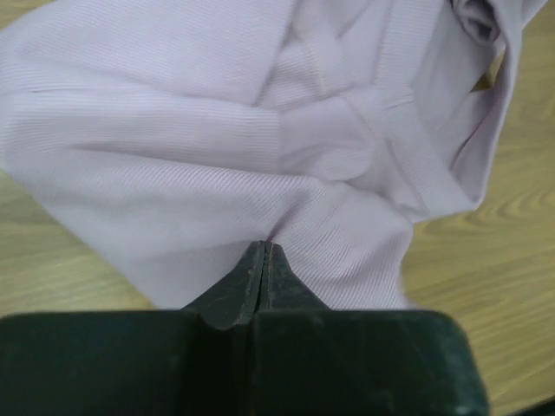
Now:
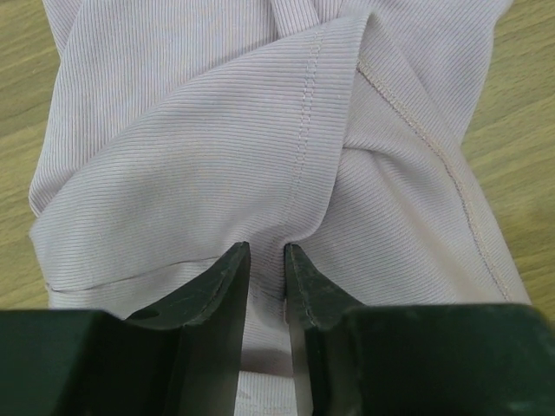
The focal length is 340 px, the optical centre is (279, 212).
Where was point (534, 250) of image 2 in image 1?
[515, 140]
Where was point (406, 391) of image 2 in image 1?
on the gripper
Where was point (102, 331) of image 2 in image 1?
on the gripper
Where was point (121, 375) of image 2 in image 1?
on the gripper
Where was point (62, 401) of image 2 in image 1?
on the gripper
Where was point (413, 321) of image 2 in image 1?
on the gripper
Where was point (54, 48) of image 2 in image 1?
out of view
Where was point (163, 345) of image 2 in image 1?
on the gripper
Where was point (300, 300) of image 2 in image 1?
on the gripper
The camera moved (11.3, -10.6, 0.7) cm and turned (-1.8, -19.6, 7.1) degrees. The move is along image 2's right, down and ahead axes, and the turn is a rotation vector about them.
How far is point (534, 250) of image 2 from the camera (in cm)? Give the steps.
In image 1: (515, 140)
Lens distortion: small
Corrected for the turn = (515, 140) rotated by (1.8, 19.6, -7.1) degrees = (739, 47)
Shift in x = 739 - 534 = 205 px
Pixels from centre = 739 - 279 = 460 px
Depth = (focal length * move right - pixels from centre * move ahead) / shift = (340 * 11.3 - 460 * 0.7) / 205 = (3842 - 322) / 205 = 3520 / 205 = 17.2 cm
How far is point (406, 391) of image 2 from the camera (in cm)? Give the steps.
In image 1: it moves with the camera, so can't triangulate
Estimated depth: about 3.0 cm
